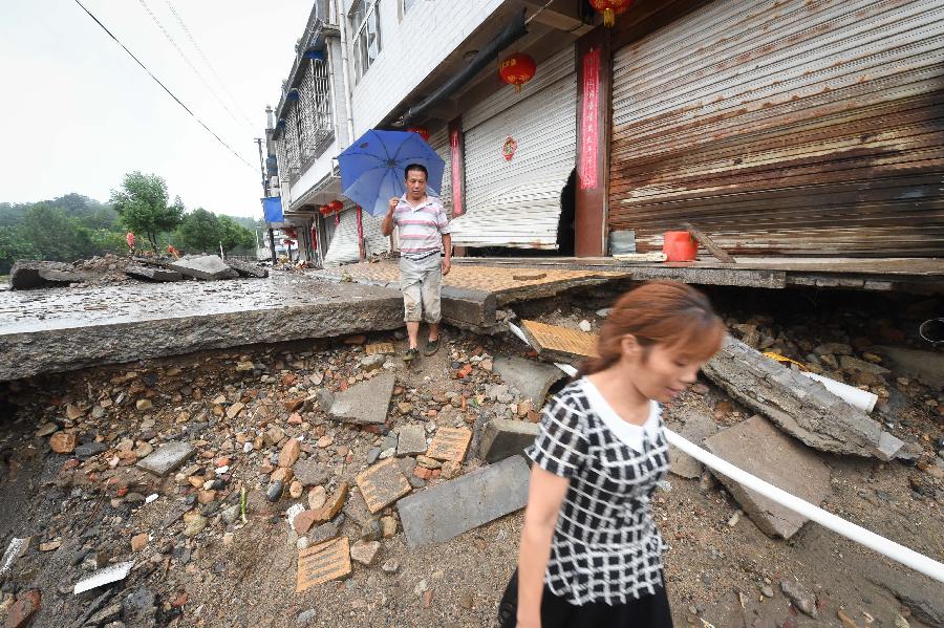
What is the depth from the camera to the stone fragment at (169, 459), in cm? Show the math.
Edge pixels: (147, 472), (189, 443)
Actual span parallel to the image plane: about 34.7 cm
Span in the image = sqrt((189 - 147)^2 + (472 - 443)^2) = 51 px
Focal length: about 370 px
Distance from the camera = focal length * actual span / span in the image = 370 * 34.7 / 51 = 251.7 cm
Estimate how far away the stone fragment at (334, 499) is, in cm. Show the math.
Edge pixels: (348, 483), (317, 522)
Actual span parallel to the image plane: about 30.7 cm
Span in the image = sqrt((348 - 317)^2 + (522 - 483)^2) = 50 px
Distance from the camera = focal length * actual span / span in the image = 370 * 30.7 / 50 = 227.2 cm
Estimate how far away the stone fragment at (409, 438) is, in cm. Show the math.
Edge pixels: (411, 425), (411, 456)
Actual span parallel to the image plane: about 22.3 cm
Span in the image = 456 - 425 = 31 px
Distance from the camera = focal length * actual span / span in the image = 370 * 22.3 / 31 = 266.2 cm
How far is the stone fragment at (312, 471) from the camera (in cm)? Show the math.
Edge pixels: (293, 473), (332, 473)
Actual span parallel to the image plane: about 25.9 cm
Span in the image = 332 - 293 = 39 px
Distance from the camera = focal length * actual span / span in the image = 370 * 25.9 / 39 = 245.7 cm
